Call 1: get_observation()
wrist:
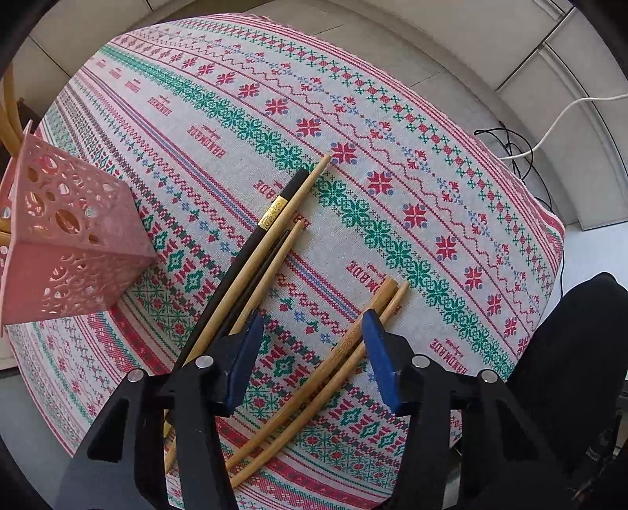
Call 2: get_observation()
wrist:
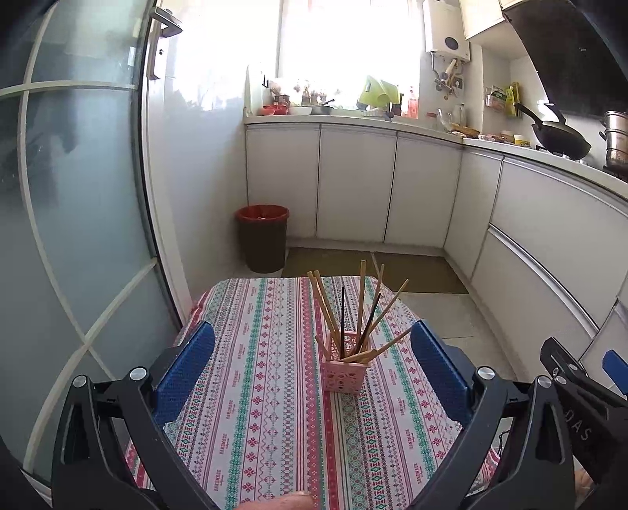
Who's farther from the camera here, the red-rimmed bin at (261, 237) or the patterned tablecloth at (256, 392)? The red-rimmed bin.
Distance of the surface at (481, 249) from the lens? 0.954 metres.
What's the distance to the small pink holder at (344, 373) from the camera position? 0.367 metres.
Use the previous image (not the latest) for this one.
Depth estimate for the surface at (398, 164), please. 0.137 metres.
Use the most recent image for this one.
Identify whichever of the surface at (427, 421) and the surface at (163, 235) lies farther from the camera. The surface at (163, 235).
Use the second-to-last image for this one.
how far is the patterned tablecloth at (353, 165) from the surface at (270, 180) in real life 0.050 metres.
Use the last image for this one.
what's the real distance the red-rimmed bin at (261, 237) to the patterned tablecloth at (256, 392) 0.826 metres.
